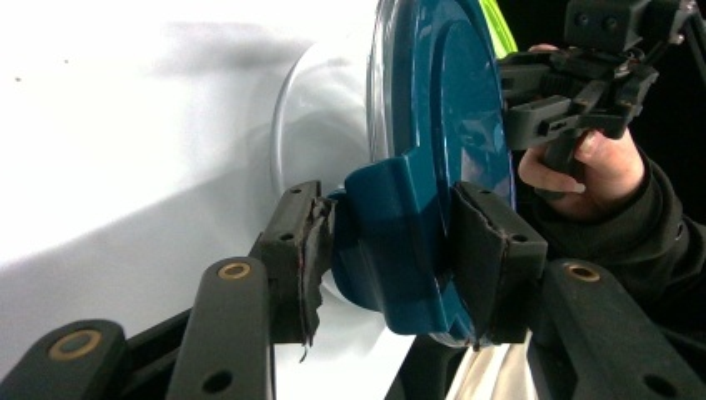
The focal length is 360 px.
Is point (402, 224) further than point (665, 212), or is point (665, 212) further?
point (665, 212)

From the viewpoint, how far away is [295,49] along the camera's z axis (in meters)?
0.210

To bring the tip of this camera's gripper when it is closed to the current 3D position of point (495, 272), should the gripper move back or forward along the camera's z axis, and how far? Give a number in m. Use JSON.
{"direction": "back", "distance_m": 0.041}

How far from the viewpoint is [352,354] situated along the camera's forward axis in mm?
166

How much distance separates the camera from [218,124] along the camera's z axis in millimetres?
152

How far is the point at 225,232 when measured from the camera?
0.452 feet

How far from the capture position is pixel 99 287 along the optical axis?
0.333 feet

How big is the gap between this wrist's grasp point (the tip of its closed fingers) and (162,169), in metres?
0.080

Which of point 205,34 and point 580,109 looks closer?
point 205,34

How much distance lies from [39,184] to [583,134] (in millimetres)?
280

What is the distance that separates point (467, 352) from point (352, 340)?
0.178 meters

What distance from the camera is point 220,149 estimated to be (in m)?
0.148

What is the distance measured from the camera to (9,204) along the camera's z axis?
93 millimetres

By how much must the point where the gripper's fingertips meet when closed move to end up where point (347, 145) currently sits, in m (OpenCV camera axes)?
(-0.013, -0.038, 0.090)

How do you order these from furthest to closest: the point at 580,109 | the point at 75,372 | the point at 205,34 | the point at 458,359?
1. the point at 458,359
2. the point at 580,109
3. the point at 205,34
4. the point at 75,372

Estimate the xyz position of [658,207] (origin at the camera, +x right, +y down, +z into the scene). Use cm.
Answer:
(25.5, 0.6, 29.9)

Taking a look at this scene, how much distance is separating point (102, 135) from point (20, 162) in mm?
23

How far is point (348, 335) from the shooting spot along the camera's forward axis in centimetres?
16.8

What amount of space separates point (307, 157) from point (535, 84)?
171 millimetres

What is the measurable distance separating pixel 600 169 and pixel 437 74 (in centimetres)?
22.1

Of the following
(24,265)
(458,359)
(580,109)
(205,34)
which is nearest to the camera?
(24,265)

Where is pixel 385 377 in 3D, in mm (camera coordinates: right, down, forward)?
(16, 87, 177)

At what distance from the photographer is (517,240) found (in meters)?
0.073

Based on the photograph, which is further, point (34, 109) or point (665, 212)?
point (665, 212)

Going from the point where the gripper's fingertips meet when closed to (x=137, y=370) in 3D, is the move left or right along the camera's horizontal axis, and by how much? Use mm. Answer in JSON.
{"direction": "left", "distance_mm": 45}

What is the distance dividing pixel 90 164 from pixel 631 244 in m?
0.384

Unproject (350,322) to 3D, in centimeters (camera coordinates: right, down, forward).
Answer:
(-0.1, 5.8, 17.1)
